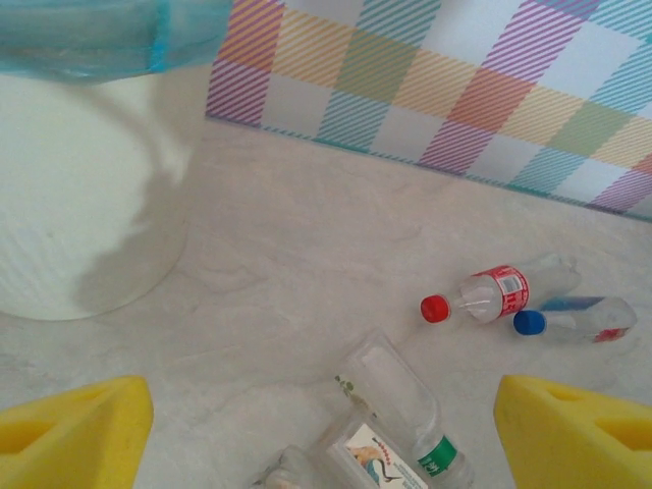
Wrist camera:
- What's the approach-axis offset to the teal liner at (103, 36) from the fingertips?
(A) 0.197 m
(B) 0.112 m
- B
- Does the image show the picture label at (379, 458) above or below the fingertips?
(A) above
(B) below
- B
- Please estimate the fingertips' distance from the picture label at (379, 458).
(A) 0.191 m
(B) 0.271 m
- B
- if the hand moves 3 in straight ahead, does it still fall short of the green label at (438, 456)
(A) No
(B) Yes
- B
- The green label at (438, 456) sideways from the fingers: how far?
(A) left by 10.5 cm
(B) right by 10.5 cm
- B
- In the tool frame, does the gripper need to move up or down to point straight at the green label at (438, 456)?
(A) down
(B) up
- A
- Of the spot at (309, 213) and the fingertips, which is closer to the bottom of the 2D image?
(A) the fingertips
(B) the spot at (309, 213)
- A
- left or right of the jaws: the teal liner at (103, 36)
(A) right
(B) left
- B
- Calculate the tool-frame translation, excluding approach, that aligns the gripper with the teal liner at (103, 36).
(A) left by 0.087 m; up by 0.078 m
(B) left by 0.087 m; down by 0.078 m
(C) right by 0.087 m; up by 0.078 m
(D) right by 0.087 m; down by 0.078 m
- A
